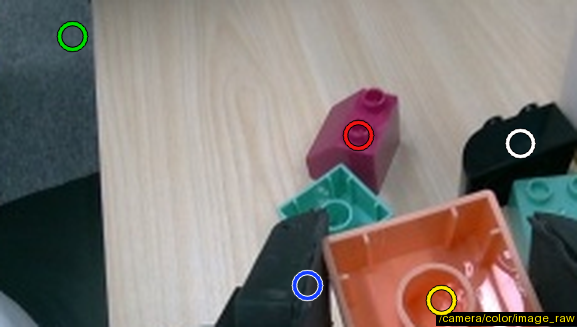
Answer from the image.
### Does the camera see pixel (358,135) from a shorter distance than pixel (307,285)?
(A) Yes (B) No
(B) No

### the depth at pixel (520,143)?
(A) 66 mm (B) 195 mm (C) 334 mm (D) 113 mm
(B) 195 mm

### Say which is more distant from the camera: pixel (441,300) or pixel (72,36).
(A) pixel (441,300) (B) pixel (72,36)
(B) pixel (72,36)

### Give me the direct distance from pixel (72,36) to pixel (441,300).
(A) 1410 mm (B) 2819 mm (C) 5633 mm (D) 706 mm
(A) 1410 mm

